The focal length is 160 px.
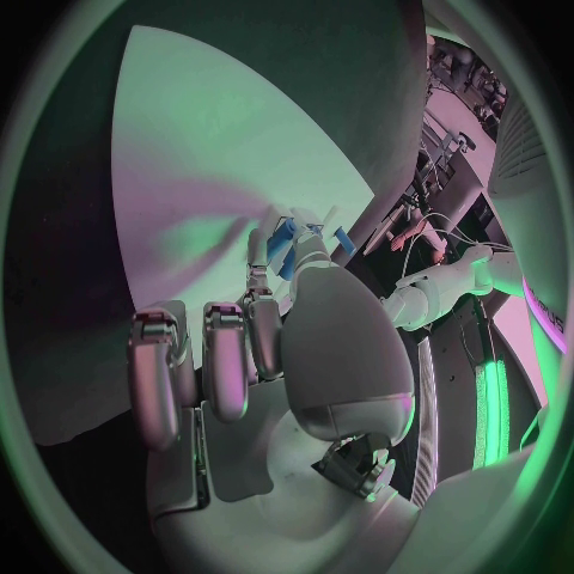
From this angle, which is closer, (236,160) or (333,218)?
(236,160)

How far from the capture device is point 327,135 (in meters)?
0.110

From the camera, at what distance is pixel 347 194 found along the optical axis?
0.681 feet

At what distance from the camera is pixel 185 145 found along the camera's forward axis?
5.9 cm

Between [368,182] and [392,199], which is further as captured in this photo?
[392,199]

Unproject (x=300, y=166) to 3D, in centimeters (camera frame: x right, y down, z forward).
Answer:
(1.5, -7.9, 12.0)

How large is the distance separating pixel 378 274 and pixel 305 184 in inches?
113.59

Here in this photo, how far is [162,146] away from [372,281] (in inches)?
113.34

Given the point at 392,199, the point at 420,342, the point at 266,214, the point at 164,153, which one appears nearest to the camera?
the point at 164,153

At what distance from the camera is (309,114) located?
8.7 centimetres

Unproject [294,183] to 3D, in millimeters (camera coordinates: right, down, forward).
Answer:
(11, -72, 130)

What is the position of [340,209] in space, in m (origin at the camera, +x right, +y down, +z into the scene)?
(0.087, -0.092, 0.224)

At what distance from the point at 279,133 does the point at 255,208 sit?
50 mm

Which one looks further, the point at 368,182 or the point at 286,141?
the point at 368,182

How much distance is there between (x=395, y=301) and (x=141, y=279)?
44.0cm

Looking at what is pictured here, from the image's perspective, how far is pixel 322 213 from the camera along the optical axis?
19.9cm

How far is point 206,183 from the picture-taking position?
8.2cm

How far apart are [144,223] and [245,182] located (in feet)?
0.222

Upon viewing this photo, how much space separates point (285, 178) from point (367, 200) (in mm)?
250

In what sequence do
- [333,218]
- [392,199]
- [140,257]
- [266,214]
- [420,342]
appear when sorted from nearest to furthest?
[140,257] → [266,214] → [333,218] → [392,199] → [420,342]

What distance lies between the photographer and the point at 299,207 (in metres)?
0.159

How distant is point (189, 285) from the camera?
0.426 ft

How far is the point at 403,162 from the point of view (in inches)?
10.93
